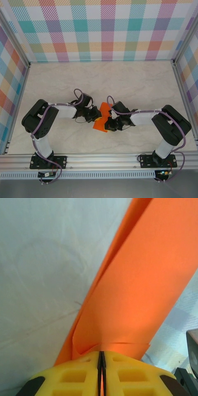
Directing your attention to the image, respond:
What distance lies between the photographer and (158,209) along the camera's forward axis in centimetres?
7.5

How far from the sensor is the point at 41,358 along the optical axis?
0.064 meters

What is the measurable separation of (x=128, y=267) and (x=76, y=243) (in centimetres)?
3.3

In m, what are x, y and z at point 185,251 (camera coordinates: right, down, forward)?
(0.059, -0.031, 0.110)

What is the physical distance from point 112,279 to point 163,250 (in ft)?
0.128

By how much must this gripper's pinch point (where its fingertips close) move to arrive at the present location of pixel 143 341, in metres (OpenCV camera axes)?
(0.034, -0.001, 0.034)

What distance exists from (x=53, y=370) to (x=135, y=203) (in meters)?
0.076

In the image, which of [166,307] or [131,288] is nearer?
[131,288]

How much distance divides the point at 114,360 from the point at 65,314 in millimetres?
34

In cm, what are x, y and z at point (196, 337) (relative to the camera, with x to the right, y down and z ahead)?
(7.2, 2.9, 11.7)

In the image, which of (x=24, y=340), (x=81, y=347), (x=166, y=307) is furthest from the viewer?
(x=166, y=307)

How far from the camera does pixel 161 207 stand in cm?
7.6

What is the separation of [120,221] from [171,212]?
3.7cm

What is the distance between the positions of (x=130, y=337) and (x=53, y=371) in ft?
0.193

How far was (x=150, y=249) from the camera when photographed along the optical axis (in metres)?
0.083

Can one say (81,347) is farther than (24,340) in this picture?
Yes

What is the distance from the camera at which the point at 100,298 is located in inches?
2.94

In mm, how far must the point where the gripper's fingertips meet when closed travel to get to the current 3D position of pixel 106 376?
30

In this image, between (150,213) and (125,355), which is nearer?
(150,213)

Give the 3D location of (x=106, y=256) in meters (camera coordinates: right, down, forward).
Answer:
(0.003, -0.017, 0.066)

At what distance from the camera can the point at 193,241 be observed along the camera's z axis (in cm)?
11.3

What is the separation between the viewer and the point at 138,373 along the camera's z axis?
0.068 meters

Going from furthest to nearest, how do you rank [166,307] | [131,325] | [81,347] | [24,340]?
1. [166,307]
2. [131,325]
3. [81,347]
4. [24,340]

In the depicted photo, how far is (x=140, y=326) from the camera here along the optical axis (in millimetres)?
113

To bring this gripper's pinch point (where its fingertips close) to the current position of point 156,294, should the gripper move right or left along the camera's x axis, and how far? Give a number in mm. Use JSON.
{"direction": "right", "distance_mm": 37}

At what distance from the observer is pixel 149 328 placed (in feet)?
0.407

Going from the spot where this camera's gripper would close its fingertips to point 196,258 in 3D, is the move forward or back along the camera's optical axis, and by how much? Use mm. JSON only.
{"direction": "forward", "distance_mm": 38}
